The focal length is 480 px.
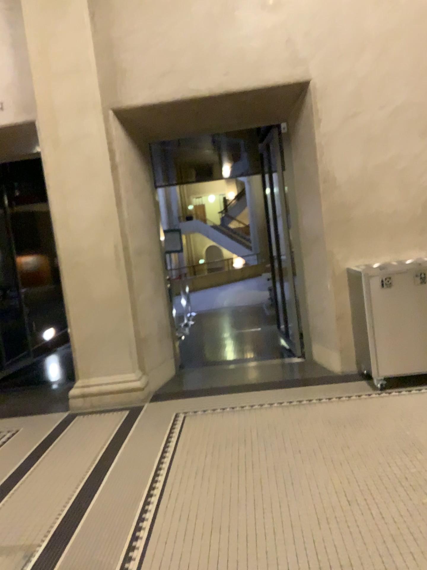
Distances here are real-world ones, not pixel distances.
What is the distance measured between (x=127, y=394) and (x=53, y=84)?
2.91 meters

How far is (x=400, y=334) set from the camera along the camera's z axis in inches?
153

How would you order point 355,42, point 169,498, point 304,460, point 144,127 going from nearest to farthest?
point 169,498
point 304,460
point 355,42
point 144,127

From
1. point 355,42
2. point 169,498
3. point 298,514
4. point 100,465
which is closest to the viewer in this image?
point 298,514

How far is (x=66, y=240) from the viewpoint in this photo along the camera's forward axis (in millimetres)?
4406

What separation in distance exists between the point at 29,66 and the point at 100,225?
1.55 metres

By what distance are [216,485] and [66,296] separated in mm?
2384

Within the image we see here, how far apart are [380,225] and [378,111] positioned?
3.36ft

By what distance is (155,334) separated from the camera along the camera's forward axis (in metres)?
4.94

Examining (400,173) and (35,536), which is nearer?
(35,536)

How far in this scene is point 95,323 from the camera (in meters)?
4.48

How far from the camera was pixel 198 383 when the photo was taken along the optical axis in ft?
15.6

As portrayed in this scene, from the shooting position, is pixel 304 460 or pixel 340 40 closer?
pixel 304 460

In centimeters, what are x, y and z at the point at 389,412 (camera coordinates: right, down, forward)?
(131, 99, 354)

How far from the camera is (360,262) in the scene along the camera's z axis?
4488 millimetres

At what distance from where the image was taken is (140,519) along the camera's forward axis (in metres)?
2.55

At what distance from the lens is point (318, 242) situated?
4.62 meters

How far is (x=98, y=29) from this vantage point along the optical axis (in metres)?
4.37

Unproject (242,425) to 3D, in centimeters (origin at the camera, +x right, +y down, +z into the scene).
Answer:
(23, 111, 362)

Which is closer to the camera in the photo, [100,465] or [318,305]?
[100,465]

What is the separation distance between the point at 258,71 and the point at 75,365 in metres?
3.23

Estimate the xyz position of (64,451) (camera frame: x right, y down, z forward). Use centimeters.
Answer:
(-109, 127, 350)

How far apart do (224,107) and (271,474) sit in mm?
3266
